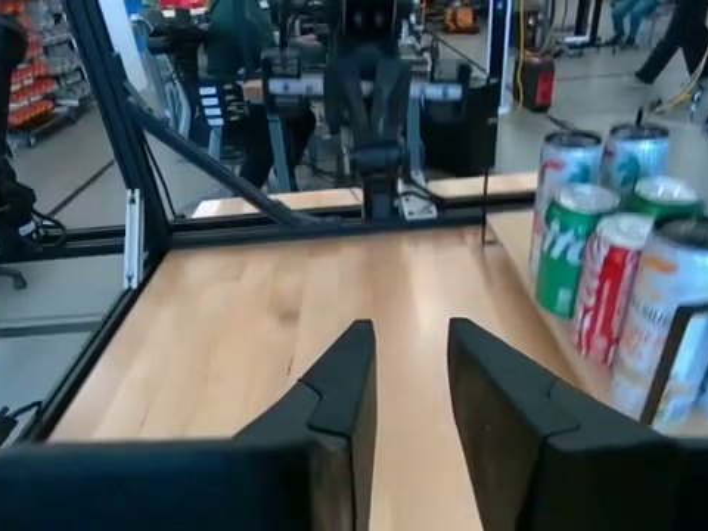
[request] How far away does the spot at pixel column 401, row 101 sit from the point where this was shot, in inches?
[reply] 16.2 in.
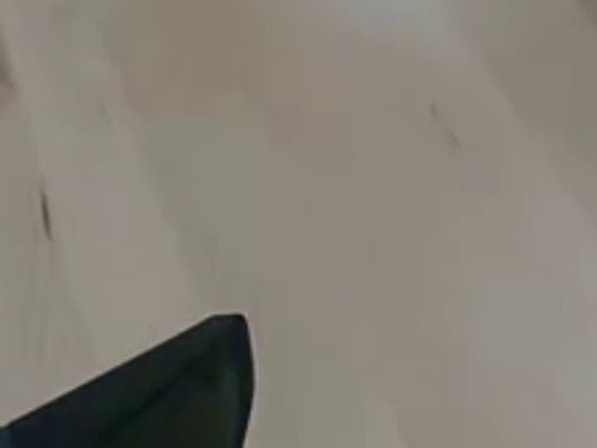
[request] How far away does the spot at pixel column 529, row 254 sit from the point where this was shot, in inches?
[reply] 12.1 in.
